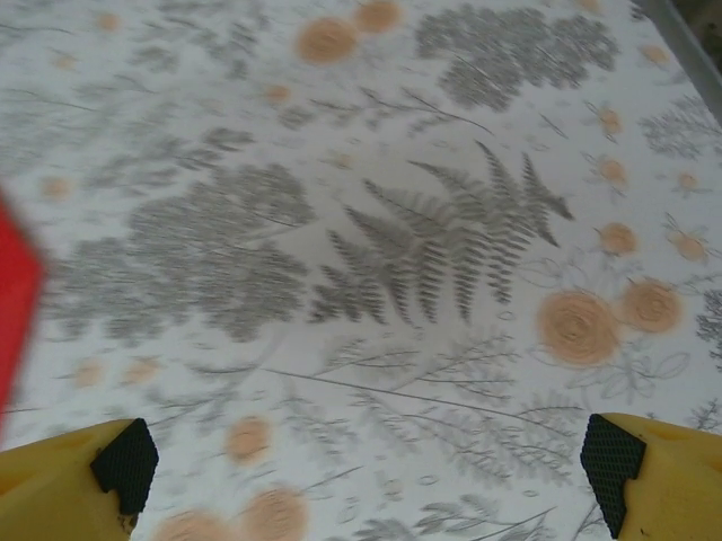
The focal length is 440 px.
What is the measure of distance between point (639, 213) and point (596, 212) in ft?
0.078

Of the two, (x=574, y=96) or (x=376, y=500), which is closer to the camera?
(x=376, y=500)

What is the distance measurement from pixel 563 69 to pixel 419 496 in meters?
0.267

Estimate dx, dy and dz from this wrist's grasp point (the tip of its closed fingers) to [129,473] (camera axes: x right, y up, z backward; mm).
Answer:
(-47, -4, 9)

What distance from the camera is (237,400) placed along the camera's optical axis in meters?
0.221

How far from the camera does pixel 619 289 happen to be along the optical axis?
0.232 m

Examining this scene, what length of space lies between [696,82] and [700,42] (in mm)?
30

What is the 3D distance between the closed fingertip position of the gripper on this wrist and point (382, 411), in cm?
12.8

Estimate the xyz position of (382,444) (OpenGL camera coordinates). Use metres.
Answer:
(0.009, -0.084, -0.211)

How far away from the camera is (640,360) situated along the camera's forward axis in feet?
0.721

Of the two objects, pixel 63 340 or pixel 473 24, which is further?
pixel 473 24

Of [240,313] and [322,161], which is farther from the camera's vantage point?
[322,161]

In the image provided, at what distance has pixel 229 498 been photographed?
8.11 inches

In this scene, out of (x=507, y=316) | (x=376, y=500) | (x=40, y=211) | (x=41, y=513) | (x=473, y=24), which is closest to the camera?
(x=41, y=513)

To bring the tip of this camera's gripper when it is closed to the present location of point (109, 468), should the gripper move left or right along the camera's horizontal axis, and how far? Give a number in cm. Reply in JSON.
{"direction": "left", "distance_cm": 4.7}

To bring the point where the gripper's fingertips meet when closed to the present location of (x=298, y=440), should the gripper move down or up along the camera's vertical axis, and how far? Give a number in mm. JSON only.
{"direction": "down", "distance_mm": 47}

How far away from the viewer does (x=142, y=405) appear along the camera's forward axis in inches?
8.72

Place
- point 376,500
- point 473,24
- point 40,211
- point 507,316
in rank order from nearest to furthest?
point 376,500 → point 507,316 → point 40,211 → point 473,24

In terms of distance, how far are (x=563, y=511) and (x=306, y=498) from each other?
4.67 inches

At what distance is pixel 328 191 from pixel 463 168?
0.080 meters

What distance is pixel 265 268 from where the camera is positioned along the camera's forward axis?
0.798ft

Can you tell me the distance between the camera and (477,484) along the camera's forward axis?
20.4 cm

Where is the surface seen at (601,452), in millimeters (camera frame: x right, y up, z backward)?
(48, -37, -88)

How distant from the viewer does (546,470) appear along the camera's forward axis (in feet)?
0.673

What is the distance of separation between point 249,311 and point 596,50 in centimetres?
27.4

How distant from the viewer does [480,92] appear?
276 millimetres

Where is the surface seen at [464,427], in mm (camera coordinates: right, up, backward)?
(48, -76, -213)
